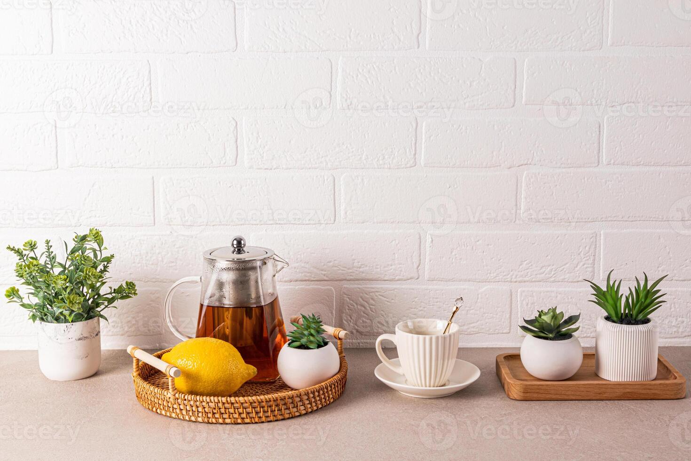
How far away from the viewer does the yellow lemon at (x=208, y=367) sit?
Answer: 116.1 centimeters.
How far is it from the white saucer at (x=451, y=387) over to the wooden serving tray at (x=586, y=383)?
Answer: 16.8 centimeters.
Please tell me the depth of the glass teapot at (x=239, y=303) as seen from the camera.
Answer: 124.8 centimeters.
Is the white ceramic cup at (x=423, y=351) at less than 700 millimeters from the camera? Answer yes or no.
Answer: No.
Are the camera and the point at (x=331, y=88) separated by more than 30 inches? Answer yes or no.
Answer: Yes.
